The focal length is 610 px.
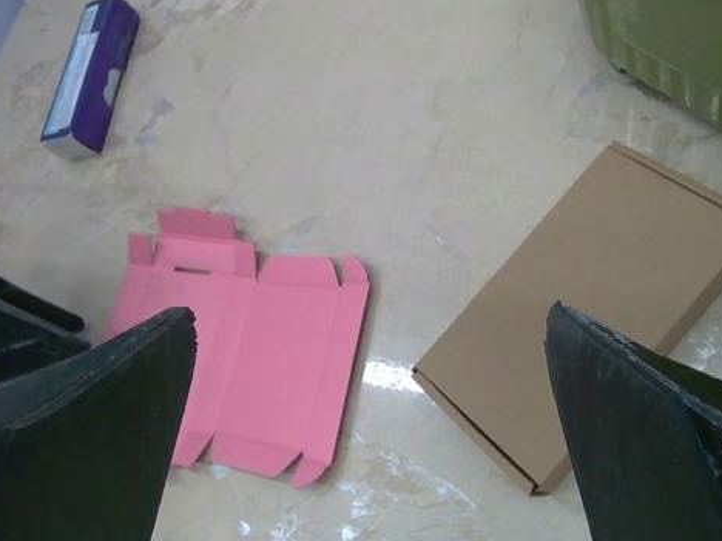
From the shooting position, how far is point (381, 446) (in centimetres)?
39.6

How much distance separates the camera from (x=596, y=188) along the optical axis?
13.38 inches

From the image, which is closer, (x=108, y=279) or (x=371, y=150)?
(x=371, y=150)

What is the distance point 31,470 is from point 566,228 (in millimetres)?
308

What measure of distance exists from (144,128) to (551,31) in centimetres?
40.3

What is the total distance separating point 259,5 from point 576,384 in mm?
587

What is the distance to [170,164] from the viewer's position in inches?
22.78

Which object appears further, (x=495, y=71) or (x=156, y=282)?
(x=156, y=282)

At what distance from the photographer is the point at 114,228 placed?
0.58 m

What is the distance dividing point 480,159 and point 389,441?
8.16 inches

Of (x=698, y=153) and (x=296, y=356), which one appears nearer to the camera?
(x=698, y=153)

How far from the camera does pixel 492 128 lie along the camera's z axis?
1.450 ft

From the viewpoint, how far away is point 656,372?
0.10 meters

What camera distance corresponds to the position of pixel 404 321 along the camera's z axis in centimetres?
41.9

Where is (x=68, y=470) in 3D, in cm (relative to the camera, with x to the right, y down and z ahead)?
(-4.2, 2.9, 8.9)

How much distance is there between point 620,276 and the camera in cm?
31.8

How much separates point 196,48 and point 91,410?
0.60m

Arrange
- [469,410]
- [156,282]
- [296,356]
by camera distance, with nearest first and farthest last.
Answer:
[469,410] → [296,356] → [156,282]

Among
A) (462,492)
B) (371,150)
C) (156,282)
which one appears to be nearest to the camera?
(462,492)

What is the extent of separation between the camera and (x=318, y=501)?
0.40 m

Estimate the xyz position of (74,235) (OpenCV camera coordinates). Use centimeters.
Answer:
(-28.2, -3.5, 60.0)

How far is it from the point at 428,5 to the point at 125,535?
19.59 inches

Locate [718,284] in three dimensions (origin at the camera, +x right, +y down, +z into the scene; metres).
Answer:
(0.190, 0.007, 0.317)
